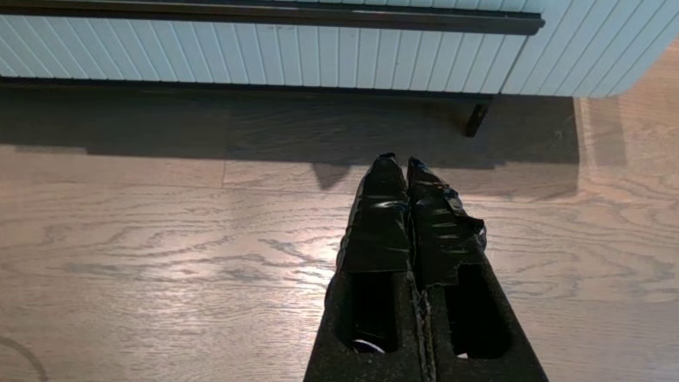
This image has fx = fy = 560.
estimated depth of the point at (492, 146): 0.777 m.
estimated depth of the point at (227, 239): 0.731 m.
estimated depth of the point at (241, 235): 0.733 m.
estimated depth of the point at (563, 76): 0.622 m.
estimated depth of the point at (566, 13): 0.527 m.
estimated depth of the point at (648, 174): 0.757 m.
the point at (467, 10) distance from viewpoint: 0.527 m.
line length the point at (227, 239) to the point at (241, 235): 0.019 m.
